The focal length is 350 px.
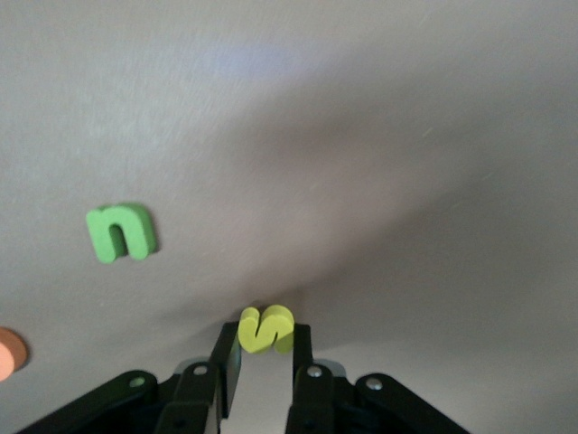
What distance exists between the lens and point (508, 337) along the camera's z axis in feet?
0.548

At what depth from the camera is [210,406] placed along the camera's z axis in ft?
0.318

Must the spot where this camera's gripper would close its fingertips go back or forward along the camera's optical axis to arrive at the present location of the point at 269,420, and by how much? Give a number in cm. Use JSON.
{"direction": "forward", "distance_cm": 1.9}

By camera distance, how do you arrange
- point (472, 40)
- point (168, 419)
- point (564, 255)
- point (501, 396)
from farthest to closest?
point (501, 396)
point (564, 255)
point (472, 40)
point (168, 419)

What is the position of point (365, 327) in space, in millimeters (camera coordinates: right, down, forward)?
(35, 52, 167)

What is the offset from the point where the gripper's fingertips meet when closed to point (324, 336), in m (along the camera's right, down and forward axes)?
(0.027, -0.003, 0.005)

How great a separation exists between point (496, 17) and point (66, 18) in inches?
6.45

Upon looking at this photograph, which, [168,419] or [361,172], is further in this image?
[361,172]

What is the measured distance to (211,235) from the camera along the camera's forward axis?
6.13 inches

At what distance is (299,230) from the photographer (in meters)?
0.154

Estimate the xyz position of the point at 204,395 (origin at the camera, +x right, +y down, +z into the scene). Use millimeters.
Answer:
(-26, 54, 105)

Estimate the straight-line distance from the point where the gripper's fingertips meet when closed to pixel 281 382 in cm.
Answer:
2.7

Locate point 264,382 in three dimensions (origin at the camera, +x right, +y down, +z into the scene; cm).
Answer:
(-1.4, 8.3, 17.6)

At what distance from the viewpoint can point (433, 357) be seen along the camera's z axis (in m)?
0.171

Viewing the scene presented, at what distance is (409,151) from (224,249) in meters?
0.090

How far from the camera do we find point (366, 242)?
0.155 m

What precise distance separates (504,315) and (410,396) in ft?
0.294

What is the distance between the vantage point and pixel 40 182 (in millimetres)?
151

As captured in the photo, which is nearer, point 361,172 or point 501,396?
point 361,172

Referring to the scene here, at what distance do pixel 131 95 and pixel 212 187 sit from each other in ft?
0.160

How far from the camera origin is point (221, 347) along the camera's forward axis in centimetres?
13.6

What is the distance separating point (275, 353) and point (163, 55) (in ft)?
0.463

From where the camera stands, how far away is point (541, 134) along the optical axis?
0.142 m

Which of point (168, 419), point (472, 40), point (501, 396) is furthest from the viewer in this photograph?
point (501, 396)

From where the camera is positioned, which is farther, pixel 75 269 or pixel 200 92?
pixel 75 269

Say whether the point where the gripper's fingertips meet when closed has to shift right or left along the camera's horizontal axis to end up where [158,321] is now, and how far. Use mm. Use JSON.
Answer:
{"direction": "left", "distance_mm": 53}
